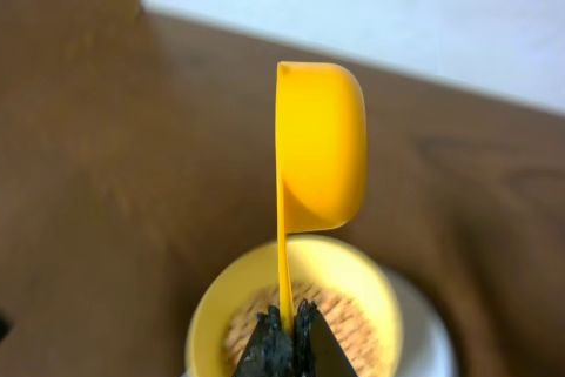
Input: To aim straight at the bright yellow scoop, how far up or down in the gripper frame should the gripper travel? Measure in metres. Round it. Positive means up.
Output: 0.04
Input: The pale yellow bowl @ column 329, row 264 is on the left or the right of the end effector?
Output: right
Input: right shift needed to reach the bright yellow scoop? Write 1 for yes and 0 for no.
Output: 1
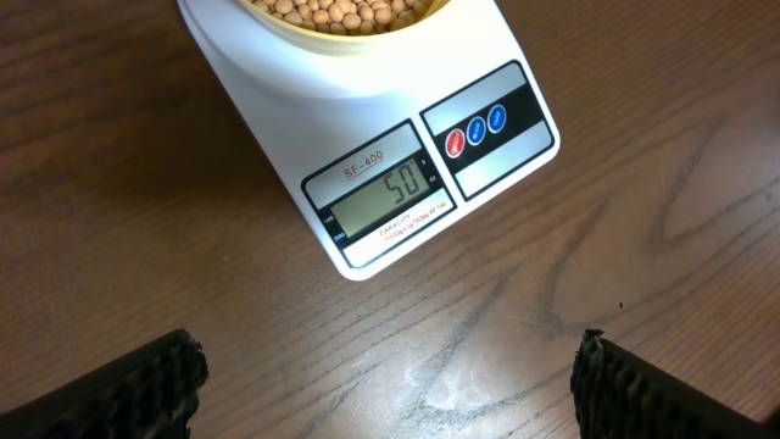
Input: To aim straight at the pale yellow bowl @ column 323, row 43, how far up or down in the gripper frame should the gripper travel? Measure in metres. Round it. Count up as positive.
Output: 0.07
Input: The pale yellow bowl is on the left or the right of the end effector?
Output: left
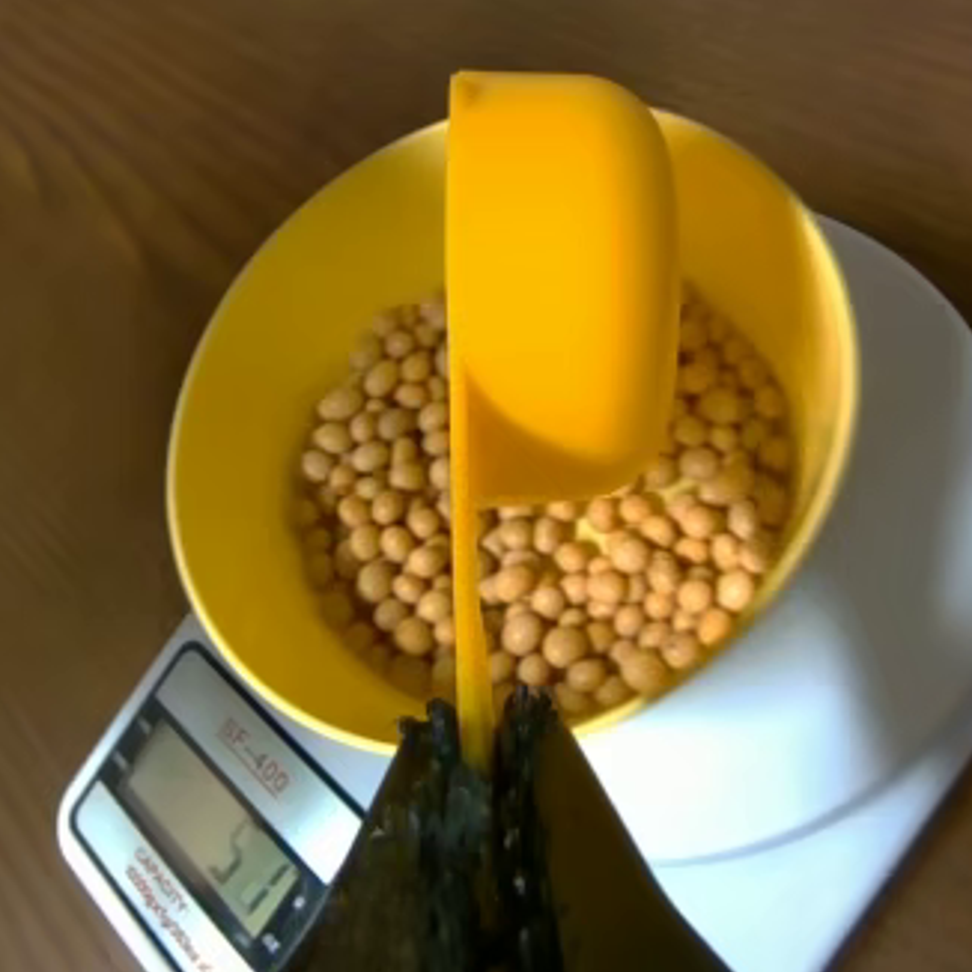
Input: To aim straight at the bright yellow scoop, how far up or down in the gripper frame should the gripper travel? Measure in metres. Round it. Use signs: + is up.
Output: 0.04
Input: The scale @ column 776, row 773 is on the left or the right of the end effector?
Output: right
